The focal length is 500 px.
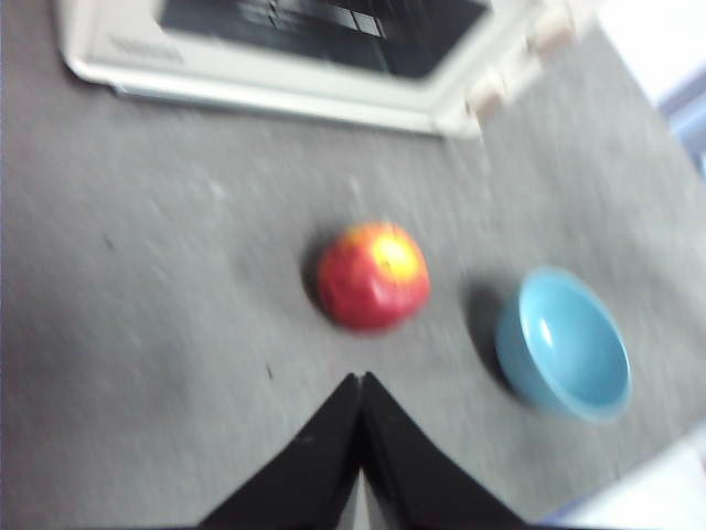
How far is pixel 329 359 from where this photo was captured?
1.143 ft

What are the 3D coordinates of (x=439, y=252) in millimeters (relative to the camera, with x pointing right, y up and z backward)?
(72, 12, -462)

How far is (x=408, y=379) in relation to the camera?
1.233ft

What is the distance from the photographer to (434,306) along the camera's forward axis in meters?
0.43

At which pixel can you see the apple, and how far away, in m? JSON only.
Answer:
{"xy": [374, 275], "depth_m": 0.321}

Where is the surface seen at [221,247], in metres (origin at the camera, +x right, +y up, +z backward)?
(-0.096, 0.012, -0.344)

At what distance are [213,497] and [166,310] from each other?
110 mm

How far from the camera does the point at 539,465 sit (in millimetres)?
405

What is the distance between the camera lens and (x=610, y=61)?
1013mm

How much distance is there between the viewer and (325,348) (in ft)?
1.15

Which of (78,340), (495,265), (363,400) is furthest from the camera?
(495,265)

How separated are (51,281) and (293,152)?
0.21 meters

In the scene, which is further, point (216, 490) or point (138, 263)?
point (138, 263)

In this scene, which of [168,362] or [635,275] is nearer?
[168,362]

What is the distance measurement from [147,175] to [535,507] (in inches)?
14.63

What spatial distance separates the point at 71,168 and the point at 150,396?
0.501ft

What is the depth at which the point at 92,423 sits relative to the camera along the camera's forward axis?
0.26m

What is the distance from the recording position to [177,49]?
323 mm
